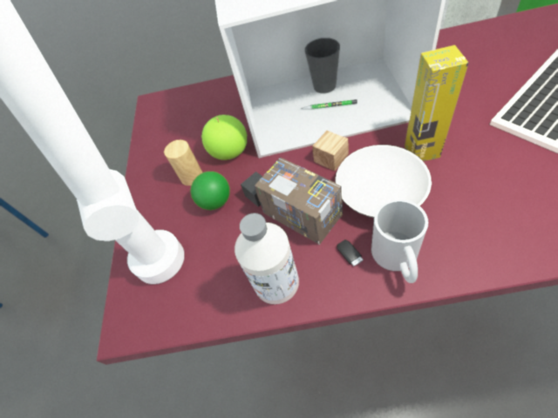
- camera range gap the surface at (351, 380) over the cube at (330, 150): 66 cm.
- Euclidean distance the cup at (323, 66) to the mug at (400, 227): 36 cm.
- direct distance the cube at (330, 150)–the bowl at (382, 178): 10 cm.
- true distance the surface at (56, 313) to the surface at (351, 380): 130 cm.
